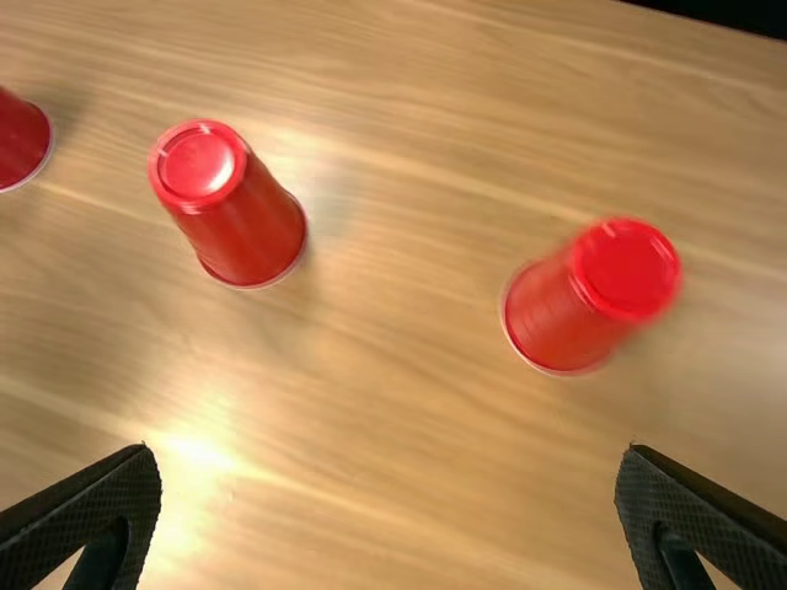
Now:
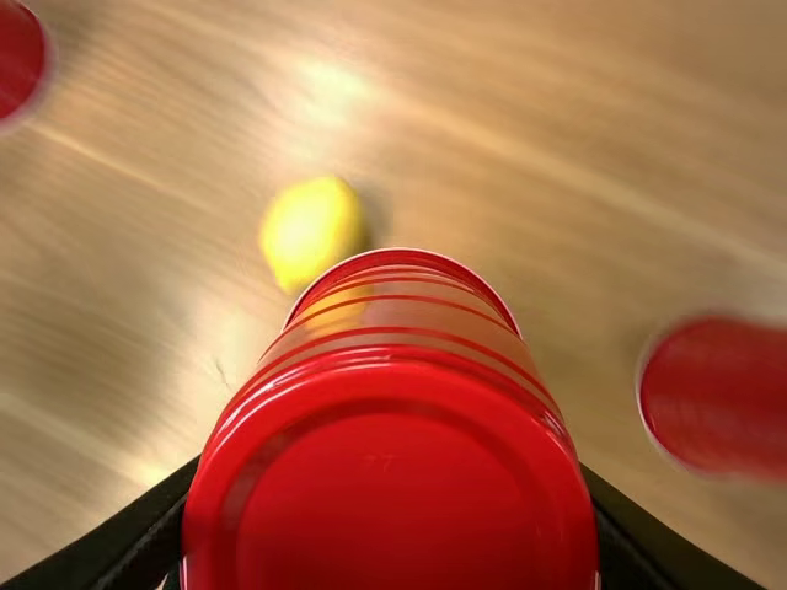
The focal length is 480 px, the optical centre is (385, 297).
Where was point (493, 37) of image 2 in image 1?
[371, 92]
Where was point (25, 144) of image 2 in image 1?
[31, 196]
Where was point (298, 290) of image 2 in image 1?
hidden
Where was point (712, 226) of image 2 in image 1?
[540, 199]
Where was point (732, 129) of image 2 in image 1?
[543, 134]
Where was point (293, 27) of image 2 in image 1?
[229, 99]
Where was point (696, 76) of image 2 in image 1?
[514, 103]
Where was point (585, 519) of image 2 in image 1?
on the gripper
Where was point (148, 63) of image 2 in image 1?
[124, 132]
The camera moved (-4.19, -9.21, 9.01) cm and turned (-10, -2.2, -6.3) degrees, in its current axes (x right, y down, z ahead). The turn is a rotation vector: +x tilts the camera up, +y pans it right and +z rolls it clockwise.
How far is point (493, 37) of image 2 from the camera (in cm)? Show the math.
Match in image 1: (371, 92)
Lens distortion: small
Without the rotation = (371, 92) rotated by (10, 2.2, 6.3) degrees = (419, -15)
Disparity in x = 419 - 493 = -74 px
Pixels from centre = 419 - 385 = 34 px
Depth = (focal length · move right - pixels from centre · move ahead) / disparity = (480 · (-4.19) - 34 · 9.01) / (-74) = (-2011.2 - 306.34) / (-74) = -2317.54 / (-74) = 31.3 cm
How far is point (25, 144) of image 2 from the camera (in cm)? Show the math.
Match in image 1: (31, 196)
Lens distortion: small
Without the rotation = (31, 196) rotated by (10, 2.2, 6.3) degrees = (57, 69)
Disparity in y = 69 - 144 = -75 px
Pixels from centre = 69 - 297 = -228 px
Depth = (focal length · move down - pixels from centre · move ahead) / disparity = (480 · (-9.21) - (-228) · 9.01) / (-75) = (-4420.8 - (-2054.28)) / (-75) = -2366.52 / (-75) = 31.6 cm
